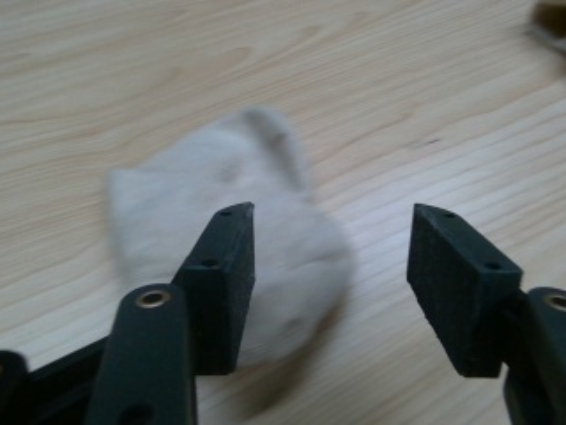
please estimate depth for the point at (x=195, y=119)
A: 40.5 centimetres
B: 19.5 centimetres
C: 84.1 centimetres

B

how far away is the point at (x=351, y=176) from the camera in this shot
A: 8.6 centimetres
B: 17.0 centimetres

B

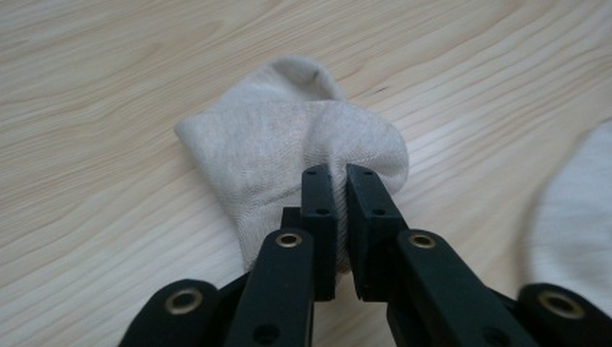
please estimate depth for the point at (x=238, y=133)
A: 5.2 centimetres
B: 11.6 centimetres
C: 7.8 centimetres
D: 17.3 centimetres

B

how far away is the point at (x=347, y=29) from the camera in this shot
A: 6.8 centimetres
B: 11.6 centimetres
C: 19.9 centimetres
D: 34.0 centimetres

C

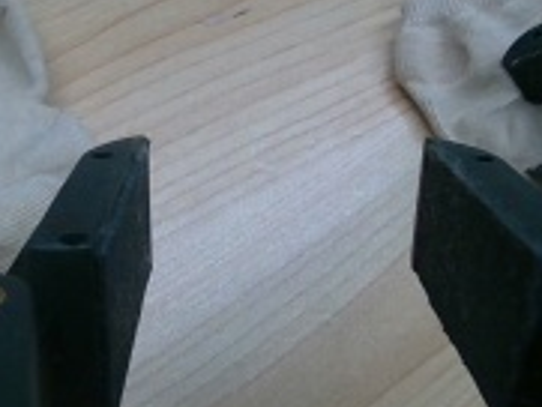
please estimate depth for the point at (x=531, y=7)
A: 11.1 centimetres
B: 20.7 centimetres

B

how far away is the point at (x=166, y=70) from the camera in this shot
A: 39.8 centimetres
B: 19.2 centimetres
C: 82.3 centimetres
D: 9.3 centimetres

B

